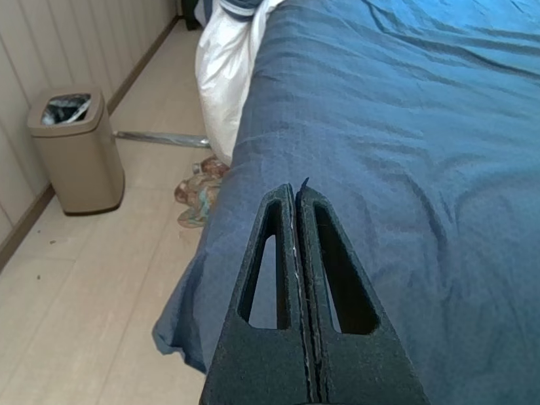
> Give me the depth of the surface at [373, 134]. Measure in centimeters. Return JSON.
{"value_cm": 43.1}
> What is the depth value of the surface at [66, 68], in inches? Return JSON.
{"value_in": 43.9}
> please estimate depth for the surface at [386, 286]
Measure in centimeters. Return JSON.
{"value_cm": 33.5}
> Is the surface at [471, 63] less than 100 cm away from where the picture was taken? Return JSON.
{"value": true}
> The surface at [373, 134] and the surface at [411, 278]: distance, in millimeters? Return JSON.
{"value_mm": 158}
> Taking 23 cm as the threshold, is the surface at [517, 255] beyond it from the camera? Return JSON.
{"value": true}
